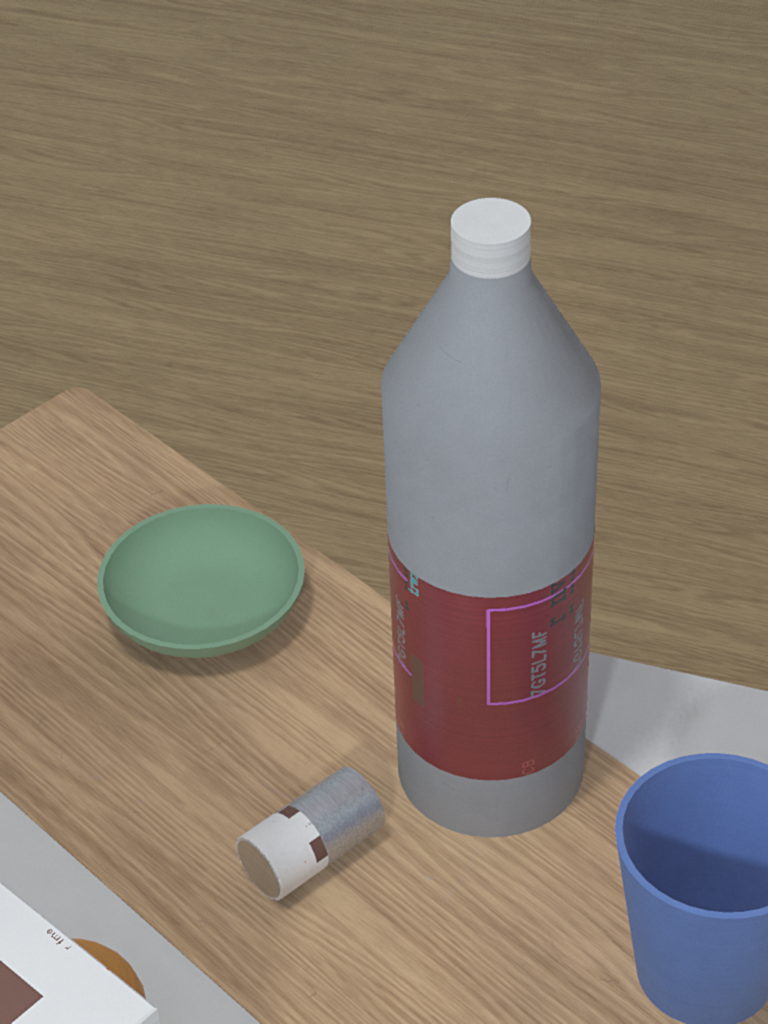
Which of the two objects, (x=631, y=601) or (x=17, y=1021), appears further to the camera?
(x=631, y=601)

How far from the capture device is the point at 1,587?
1.126 meters

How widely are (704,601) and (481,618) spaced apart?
1280 mm

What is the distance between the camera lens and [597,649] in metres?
2.103

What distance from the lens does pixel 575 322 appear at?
2.484m

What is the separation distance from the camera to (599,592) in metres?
2.161

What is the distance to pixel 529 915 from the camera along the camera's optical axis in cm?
96.1

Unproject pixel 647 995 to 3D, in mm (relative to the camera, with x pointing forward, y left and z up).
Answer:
(926, -112, -206)

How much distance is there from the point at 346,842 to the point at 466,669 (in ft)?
0.358

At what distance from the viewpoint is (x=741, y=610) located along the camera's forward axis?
7.007 ft

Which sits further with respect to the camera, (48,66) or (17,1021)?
(48,66)

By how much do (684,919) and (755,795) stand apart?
79 millimetres

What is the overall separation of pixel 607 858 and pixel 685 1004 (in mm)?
95

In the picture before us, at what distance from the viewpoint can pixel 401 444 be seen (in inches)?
33.79

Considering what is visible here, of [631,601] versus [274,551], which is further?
[631,601]

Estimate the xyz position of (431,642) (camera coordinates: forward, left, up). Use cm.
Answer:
(92.0, -2.0, -5.5)

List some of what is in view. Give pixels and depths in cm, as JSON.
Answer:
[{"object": "bottle", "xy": [491, 537], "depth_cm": 86.6}, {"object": "cup", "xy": [704, 865], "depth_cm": 93.8}]

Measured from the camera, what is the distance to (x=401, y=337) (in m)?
2.474
